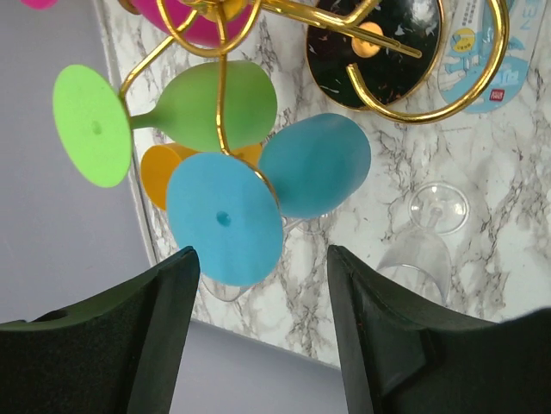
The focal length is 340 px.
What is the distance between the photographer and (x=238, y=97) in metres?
0.280

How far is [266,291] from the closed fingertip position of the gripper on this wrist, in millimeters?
475

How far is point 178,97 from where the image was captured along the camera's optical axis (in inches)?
10.10

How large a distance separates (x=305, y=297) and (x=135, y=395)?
49.7 centimetres

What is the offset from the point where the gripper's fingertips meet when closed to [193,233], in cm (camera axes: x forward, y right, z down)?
(4.3, -4.1, -0.6)

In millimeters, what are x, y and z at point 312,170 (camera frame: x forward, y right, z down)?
(233, 23, -28)

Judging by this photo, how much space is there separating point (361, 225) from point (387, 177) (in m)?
0.079

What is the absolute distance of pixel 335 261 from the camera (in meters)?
0.134

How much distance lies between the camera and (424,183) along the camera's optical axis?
0.411 metres

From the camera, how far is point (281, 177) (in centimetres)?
22.8

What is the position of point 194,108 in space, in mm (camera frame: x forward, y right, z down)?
(259, -65, -79)

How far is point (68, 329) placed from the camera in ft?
0.199

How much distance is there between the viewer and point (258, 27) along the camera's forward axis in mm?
456

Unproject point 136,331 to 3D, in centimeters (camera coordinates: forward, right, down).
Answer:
(8.4, -3.6, 3.0)

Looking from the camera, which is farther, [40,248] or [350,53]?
[40,248]

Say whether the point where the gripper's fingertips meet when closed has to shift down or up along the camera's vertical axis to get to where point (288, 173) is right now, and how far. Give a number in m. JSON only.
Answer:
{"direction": "up", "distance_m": 0.044}

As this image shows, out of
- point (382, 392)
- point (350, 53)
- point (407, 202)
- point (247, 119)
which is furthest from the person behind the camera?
point (407, 202)

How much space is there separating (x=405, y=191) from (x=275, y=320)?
1.114ft

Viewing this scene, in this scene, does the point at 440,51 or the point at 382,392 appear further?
the point at 440,51

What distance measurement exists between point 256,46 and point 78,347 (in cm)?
48.0

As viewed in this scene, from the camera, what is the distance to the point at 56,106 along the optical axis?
22.0 cm

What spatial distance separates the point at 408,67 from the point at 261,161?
0.230 m

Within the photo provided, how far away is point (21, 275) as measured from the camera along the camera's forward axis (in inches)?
21.95

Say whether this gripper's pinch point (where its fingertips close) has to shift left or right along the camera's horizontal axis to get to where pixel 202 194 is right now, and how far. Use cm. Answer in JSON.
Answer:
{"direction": "left", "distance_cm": 3.3}

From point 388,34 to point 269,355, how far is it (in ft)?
1.892

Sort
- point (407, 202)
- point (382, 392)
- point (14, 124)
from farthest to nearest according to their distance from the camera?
point (14, 124) > point (407, 202) > point (382, 392)
